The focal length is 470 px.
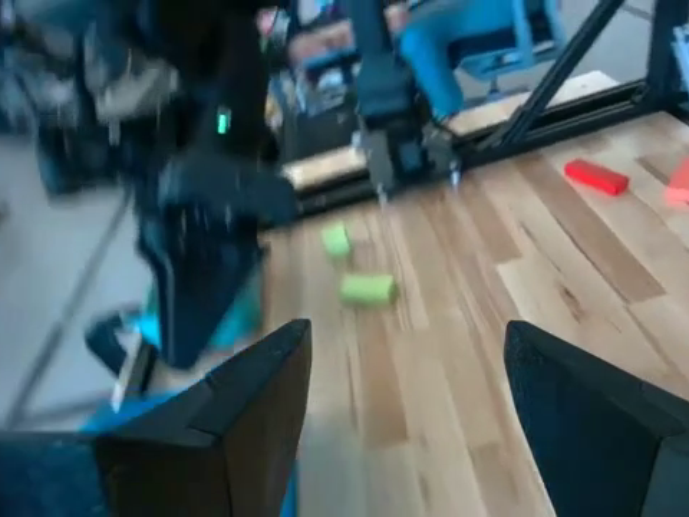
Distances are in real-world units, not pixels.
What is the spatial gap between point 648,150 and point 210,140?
1.879 ft

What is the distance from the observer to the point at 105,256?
2697 millimetres

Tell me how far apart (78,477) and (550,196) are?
0.608 meters

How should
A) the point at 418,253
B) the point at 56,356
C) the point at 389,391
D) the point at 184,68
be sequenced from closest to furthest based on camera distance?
the point at 184,68, the point at 389,391, the point at 418,253, the point at 56,356

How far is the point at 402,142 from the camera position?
64.6 cm

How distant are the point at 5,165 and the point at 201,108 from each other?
17.267 feet

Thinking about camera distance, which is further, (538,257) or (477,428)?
(538,257)

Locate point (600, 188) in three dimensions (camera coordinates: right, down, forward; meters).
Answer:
(0.312, -0.085, 0.544)

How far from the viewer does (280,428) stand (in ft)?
0.267

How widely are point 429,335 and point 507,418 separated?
0.382ft

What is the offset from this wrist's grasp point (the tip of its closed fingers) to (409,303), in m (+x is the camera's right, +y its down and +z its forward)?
(0.055, 0.030, 0.399)

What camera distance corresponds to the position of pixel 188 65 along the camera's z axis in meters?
0.235

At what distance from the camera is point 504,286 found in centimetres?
48.2

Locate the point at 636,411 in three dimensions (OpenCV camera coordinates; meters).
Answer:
(0.041, 0.022, 0.062)

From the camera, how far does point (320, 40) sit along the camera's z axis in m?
1.587

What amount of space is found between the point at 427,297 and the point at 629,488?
1.470 feet

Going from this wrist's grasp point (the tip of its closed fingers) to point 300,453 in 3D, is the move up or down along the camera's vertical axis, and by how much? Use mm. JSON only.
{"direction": "down", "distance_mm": 152}

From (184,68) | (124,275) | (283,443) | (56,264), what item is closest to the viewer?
(283,443)

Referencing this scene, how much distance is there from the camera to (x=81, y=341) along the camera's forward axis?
215.0cm

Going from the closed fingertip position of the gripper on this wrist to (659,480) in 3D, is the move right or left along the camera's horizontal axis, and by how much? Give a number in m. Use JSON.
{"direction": "right", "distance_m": 0.023}

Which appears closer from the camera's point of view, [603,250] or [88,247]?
[603,250]

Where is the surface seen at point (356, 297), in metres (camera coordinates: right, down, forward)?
(0.015, 0.045, 0.528)

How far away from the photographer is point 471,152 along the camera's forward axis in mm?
661

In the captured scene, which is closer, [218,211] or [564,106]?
[218,211]

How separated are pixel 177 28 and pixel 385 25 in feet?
1.331

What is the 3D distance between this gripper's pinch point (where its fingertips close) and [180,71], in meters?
0.195

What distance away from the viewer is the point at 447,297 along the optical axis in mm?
497
